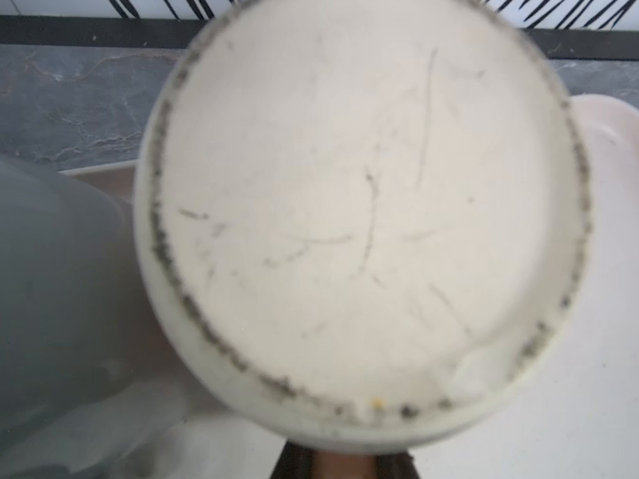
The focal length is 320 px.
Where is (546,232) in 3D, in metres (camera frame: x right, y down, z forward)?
(0.036, -0.001, 0.048)

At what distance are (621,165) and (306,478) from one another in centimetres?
19.2

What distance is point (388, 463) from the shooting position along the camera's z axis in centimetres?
6.8

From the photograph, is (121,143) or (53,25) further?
(53,25)

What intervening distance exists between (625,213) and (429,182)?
0.16 m

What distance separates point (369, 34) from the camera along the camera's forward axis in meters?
0.06

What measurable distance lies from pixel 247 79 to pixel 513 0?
0.700 ft

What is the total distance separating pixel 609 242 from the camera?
0.14m

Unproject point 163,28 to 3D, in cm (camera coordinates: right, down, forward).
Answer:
(-8.9, -11.3, 19.5)

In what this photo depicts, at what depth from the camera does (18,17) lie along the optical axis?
0.20 meters

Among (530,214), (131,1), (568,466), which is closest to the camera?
(530,214)

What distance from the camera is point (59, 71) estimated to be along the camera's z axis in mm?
167

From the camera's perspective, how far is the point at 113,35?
0.634 feet

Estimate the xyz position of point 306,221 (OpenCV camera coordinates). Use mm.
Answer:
(-2, -3, 50)

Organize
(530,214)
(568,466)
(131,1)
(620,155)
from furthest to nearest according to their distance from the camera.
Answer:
(131,1)
(620,155)
(568,466)
(530,214)

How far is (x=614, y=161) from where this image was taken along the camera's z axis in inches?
5.89

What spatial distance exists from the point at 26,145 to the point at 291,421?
0.18 metres

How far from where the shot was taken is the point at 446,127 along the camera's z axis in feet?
0.17

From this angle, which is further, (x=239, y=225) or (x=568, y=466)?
(x=568, y=466)

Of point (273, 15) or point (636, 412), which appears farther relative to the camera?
point (636, 412)

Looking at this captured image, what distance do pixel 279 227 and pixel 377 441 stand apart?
31mm

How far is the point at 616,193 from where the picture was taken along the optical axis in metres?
0.15

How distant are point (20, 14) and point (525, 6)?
29.3 cm
